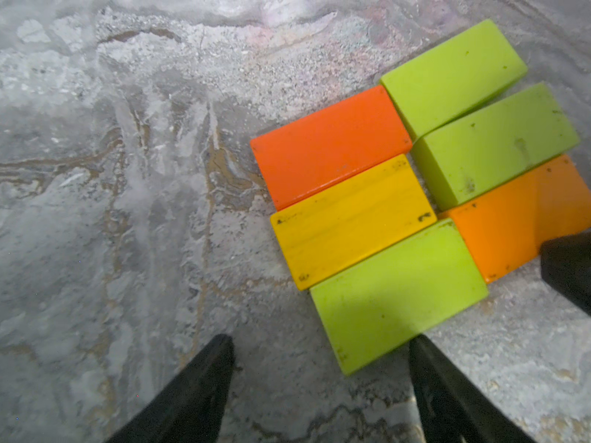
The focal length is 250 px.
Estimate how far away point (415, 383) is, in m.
0.094
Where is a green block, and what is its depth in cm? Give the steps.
Pixel: (392, 296)
Edge pixels: (326, 332), (471, 257)
Apparent size = √((471 - 326)² + (332 - 257)²) = 163 px
Real size ≈ 5.6 cm
Depth = focal length × real size / apparent size = 250 × 5.6 / 163 = 8.6 cm
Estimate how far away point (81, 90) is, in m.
0.111
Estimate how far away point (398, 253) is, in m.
0.088
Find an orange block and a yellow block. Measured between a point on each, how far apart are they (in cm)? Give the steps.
Orange block: at (331, 145), depth ≈ 9.5 cm
Yellow block: at (338, 226), depth ≈ 9.0 cm
Offset across the image ≈ 2.9 cm
Depth offset = 9.5 - 9.0 = 0.5 cm
Total distance = √(offset across the image² + depth offset²) = √(2.9² + 0.5²) = 2.9 cm
